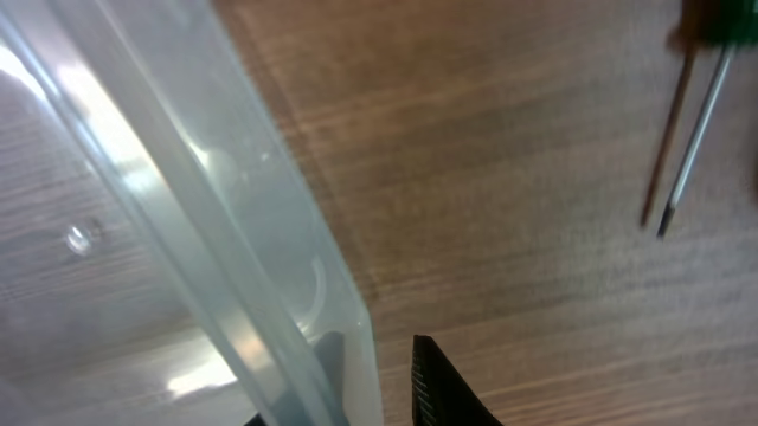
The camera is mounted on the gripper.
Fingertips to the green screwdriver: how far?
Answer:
About 0.153 m from the green screwdriver.
